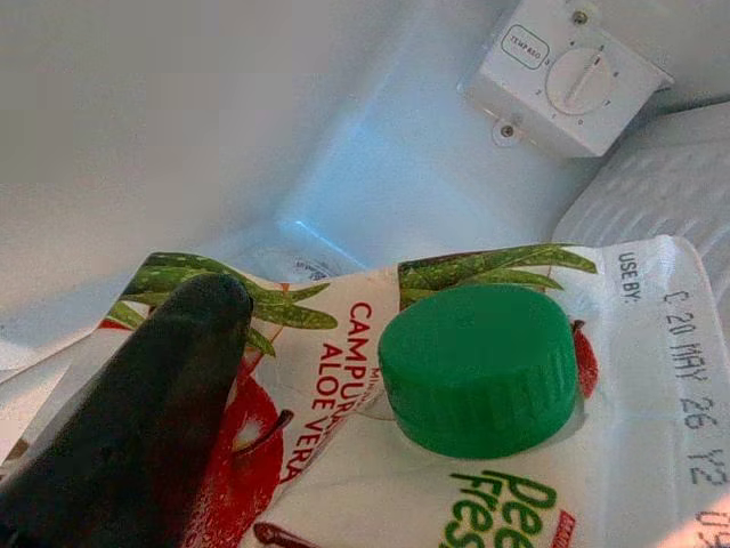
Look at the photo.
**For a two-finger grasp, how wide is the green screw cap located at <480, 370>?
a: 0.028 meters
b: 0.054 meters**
a

